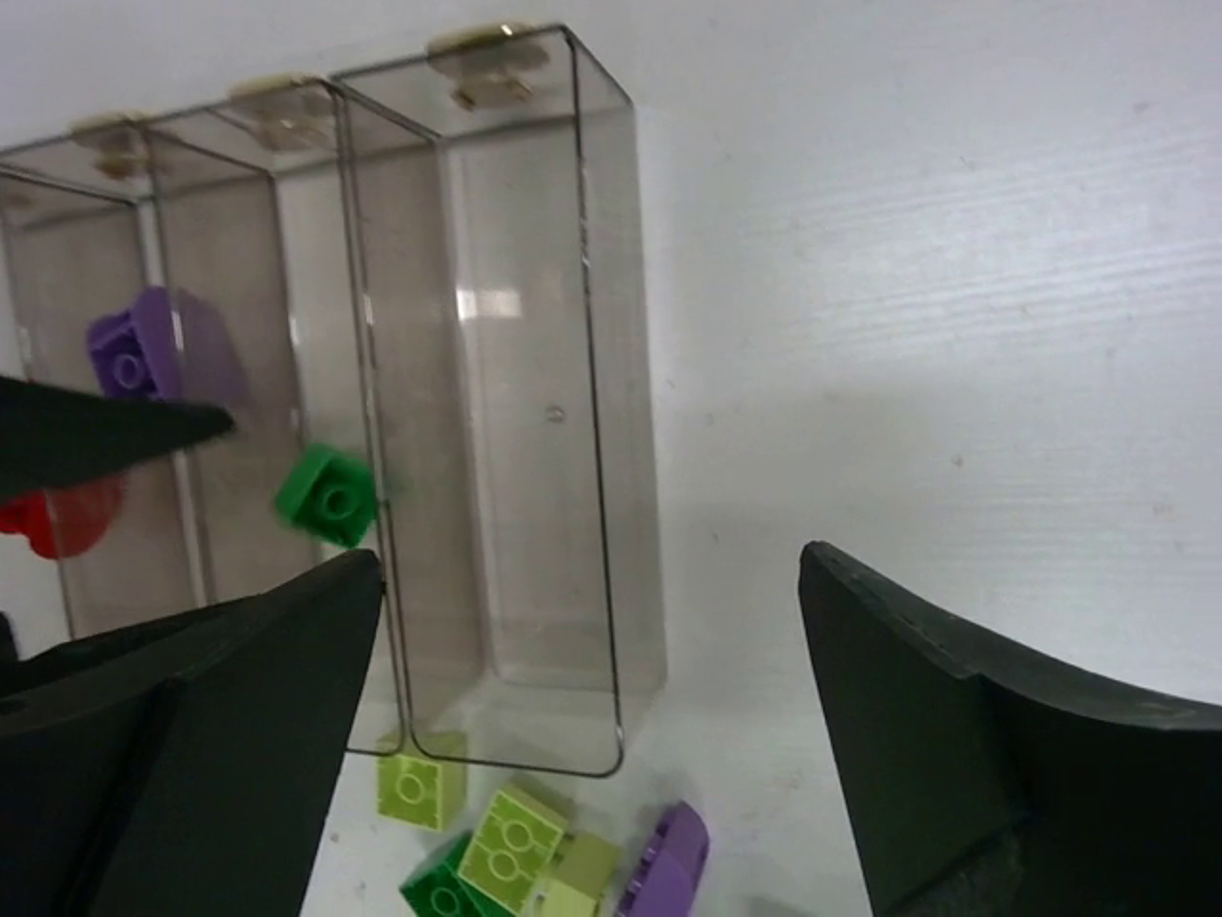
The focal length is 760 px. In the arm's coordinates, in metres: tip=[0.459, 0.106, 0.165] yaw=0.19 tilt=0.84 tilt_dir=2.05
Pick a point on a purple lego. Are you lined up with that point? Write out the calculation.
Purple lego: pixel (663, 883)
Spot straight below the gripper: (715, 488)
Error right in the image ≈ -0.016 m
Error up in the image ≈ -0.142 m
Image right, in the arm's axes = (cos(yaw), sin(yaw)) = (cos(0.19), sin(0.19)) = (0.982, 0.189)
Image up, in the arm's axes = (-sin(yaw), cos(yaw)) = (-0.189, 0.982)
Move = error right * image right + error up * image up = -0.016 * (0.982, 0.189) + (-0.142) * (-0.189, 0.982) = (0.011, -0.142) m
New position = tip + move = (0.459, 0.106) + (0.011, -0.142) = (0.470, -0.036) m
Length of the move = sqrt(0.011^2 + (-0.142)^2) = 0.142 m
Lined up (within 0.02 m)? 0.142 >= 0.02, so no
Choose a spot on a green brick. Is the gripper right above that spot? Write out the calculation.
Green brick: pixel (520, 831)
Spot straight below the gripper: (715, 488)
Error right in the image ≈ -0.077 m
Error up in the image ≈ -0.138 m
Image right, in the arm's axes = (cos(yaw), sin(yaw)) = (cos(0.19), sin(0.19)) = (0.982, 0.189)
Image up, in the arm's axes = (-sin(yaw), cos(yaw)) = (-0.189, 0.982)
Move = error right * image right + error up * image up = -0.077 * (0.982, 0.189) + (-0.138) * (-0.189, 0.982) = (-0.050, -0.150) m
New position = tip + move = (0.459, 0.106) + (-0.050, -0.150) = (0.409, -0.044) m
Length of the move = sqrt((-0.050)^2 + (-0.150)^2) = 0.158 m
Lined up (within 0.02 m)? 0.158 >= 0.02, so no
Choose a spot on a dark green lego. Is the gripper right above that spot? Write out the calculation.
Dark green lego: pixel (329, 497)
Spot straight below the gripper: (715, 488)
Error right in the image ≈ -0.155 m
Error up in the image ≈ -0.005 m
Image right, in the arm's axes = (cos(yaw), sin(yaw)) = (cos(0.19), sin(0.19)) = (0.982, 0.189)
Image up, in the arm's axes = (-sin(yaw), cos(yaw)) = (-0.189, 0.982)
Move = error right * image right + error up * image up = -0.155 * (0.982, 0.189) + (-0.005) * (-0.189, 0.982) = (-0.151, -0.034) m
New position = tip + move = (0.459, 0.106) + (-0.151, -0.034) = (0.308, 0.072) m
Length of the move = sqrt((-0.151)^2 + (-0.034)^2) = 0.155 m
Lined up (within 0.02 m)? 0.155 >= 0.02, so no
